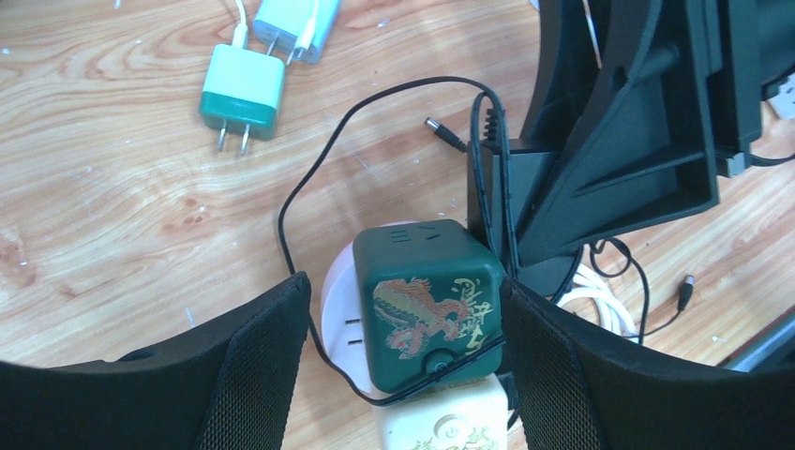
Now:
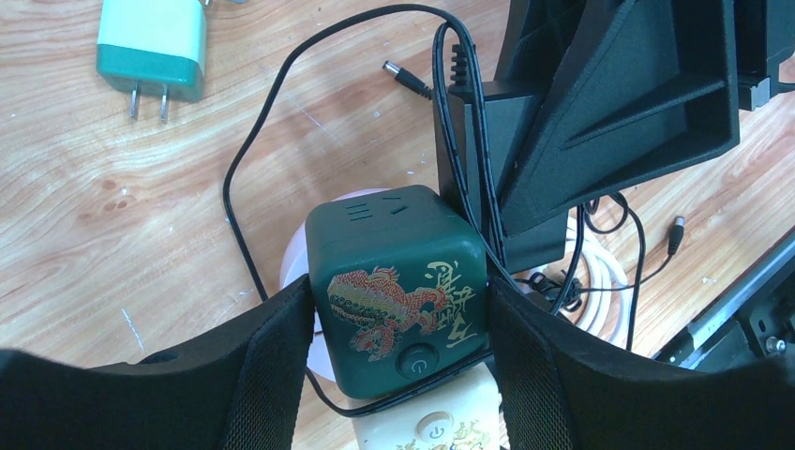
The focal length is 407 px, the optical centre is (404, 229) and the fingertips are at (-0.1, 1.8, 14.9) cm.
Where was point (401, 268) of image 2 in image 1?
[433, 281]
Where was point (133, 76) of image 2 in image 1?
[225, 117]
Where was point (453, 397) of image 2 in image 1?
[467, 402]
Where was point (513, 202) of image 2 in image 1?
[528, 237]
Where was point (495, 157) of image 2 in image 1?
[516, 199]
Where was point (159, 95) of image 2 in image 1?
[241, 132]
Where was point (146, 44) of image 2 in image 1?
[238, 93]
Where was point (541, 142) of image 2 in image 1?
[554, 189]
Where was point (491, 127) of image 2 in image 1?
[514, 174]
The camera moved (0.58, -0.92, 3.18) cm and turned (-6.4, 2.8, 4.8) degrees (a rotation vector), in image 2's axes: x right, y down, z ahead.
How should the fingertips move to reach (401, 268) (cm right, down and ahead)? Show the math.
Same point in image 1: (433, 281)
Lens distortion: small
Corrected for the turn = (433, 281) rotated by (6.4, -2.8, -4.8) degrees = (415, 233)
Disparity in y = 233 - 268 = -35 px
Pixels from centre = 233 - 229 = 4 px
Depth = (focal length * move down - pixels from centre * move ahead) / disparity = (407 * (-0.92) - 4 * 3.18) / (-35) = (-374.44 - 12.72) / (-35) = -387.16 / (-35) = 11.1 cm
Right of the camera = (x - centre x) * depth / focal length = (401 - 404) * 11.1 / 407 = -0.1 cm
Down from the camera = (y - centre y) * depth / focal length = (268 - 229) * 11.1 / 407 = 1.1 cm
From the fingertips = (right, down, depth) - fingertips = (-0.1, 1.1, 11.1) - (-0.1, 1.8, 14.9) = (0.0, -0.7, -3.8) cm
If I closed now, would that point be between the fingertips? no
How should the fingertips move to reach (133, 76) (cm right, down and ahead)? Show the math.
Same point in image 1: (225, 117)
Lens distortion: small
Corrected for the turn = (225, 117) rotated by (6.4, -2.8, -4.8) degrees = (182, 80)
Disparity in x = 182 - 133 = 49 px
Pixels from centre = 182 - 404 = -222 px
Depth = (focal length * move right - pixels from centre * move ahead) / disparity = (407 * 0.58 - (-222) * 3.18) / 49 = (236.06 - (-705.96)) / 49 = 942.02 / 49 = 19.2 cm
Right of the camera: about -13.0 cm
Down from the camera: about -7.3 cm
From the fingertips = (right, down, depth) - fingertips = (-13.0, -7.3, 19.2) - (-0.1, 1.8, 14.9) = (-12.9, -9.1, 4.3) cm
If I closed now, would that point be between the fingertips? no
